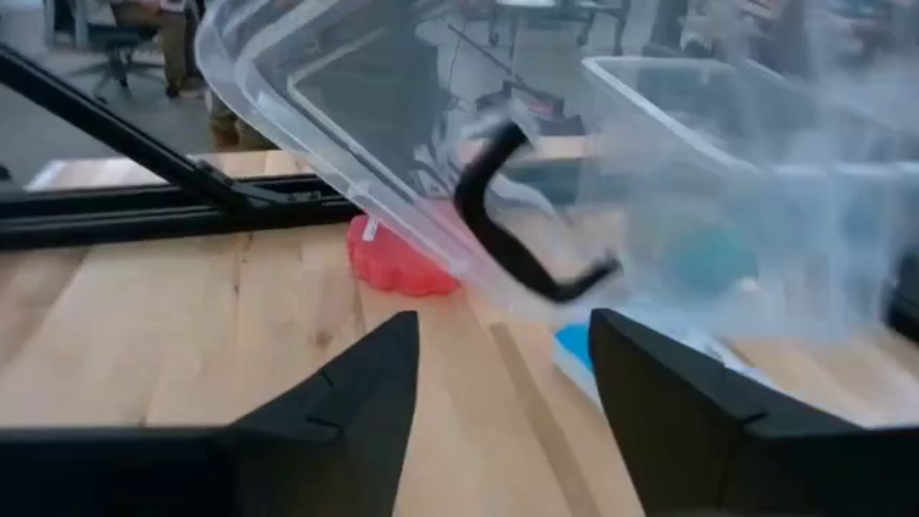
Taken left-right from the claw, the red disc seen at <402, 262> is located 6 cm to the left.
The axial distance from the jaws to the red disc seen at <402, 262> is 26 cm.
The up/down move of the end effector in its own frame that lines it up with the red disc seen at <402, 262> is 8 cm down.
